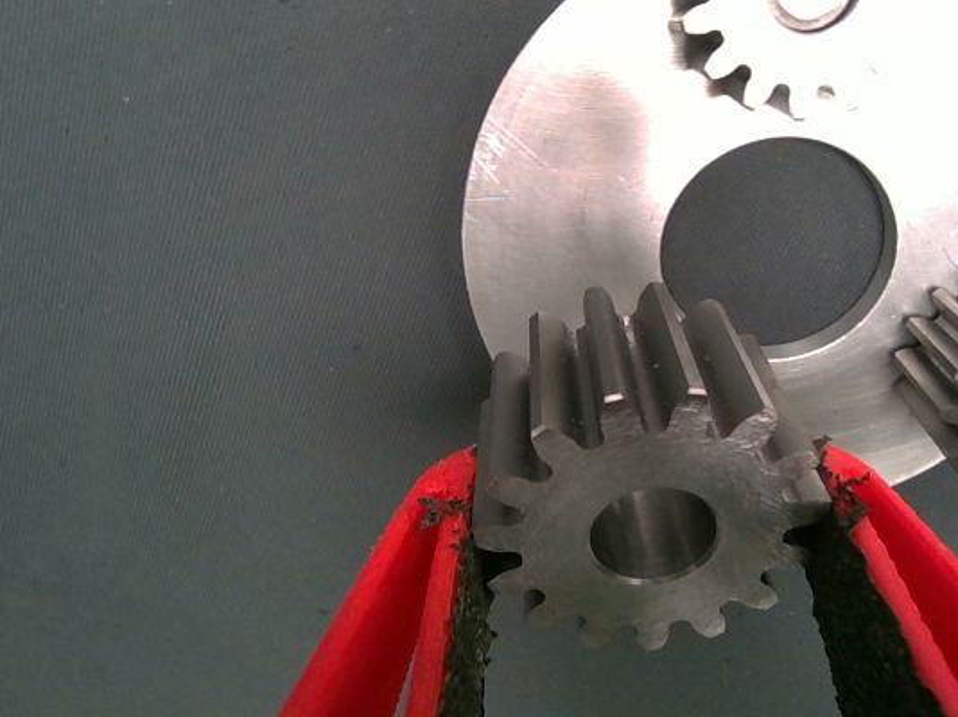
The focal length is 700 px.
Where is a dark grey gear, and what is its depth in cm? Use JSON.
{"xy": [650, 475], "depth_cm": 7.7}
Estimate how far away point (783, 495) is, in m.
0.08
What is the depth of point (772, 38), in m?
0.11
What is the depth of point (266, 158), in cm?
15.3
